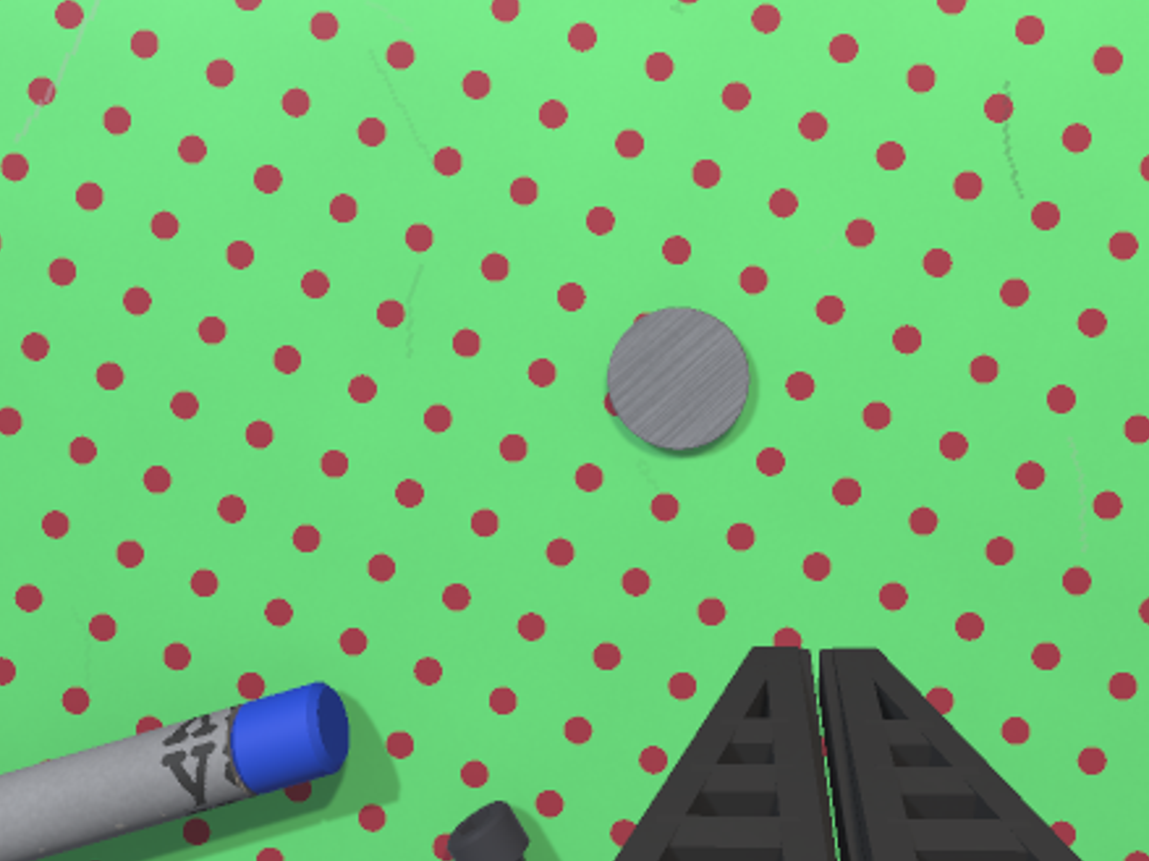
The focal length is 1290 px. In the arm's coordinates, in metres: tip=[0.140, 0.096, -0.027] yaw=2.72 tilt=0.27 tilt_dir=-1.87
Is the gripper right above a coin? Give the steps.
Coin: at (679, 378)
Spot straight below the gripper: (788, 499)
Gap right in the picture ≈ -0.015 m
Gap up in the picture ≈ 0.016 m
Picture right, in the arm's axes = (cos(yaw), sin(yaw)) = (cos(2.72), sin(2.72)) = (-0.912, 0.409)
Picture up, in the arm's axes = (-sin(yaw), cos(yaw)) = (-0.409, -0.912)
Move = gap right · picture right + gap up · picture up = -0.015 · (-0.912, 0.409) + 0.016 · (-0.409, -0.912) = (0.007, -0.021) m
Target = tip + move = (0.140, 0.096) + (0.007, -0.021) = (0.147, 0.075) m
Length of the move = √(0.007² + (-0.021)²) = 0.022 m
Lined up (within 0.02 m)? 0.022 ≥ 0.02, so no
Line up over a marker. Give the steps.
Marker: at (113, 789)
Spot straight below the gripper: (788, 499)
Gap right in the picture ≈ -0.086 m
Gap up in the picture ≈ -0.036 m
Picture right, in the arm's axes = (cos(yaw), sin(yaw)) = (cos(2.72), sin(2.72)) = (-0.912, 0.409)
Picture up, in the arm's axes = (-sin(yaw), cos(yaw)) = (-0.409, -0.912)
Move = gap right · picture right + gap up · picture up = -0.086 · (-0.912, 0.409) + (-0.036) · (-0.409, -0.912) = (0.093, -0.002) m
Target = tip + move = (0.140, 0.096) + (0.093, -0.002) = (0.233, 0.094) m
Length of the move = √(0.093² + (-0.002)²) = 0.093 m
Lined up to begin with (within 0.02 m)? 0.093 ≥ 0.02, so no
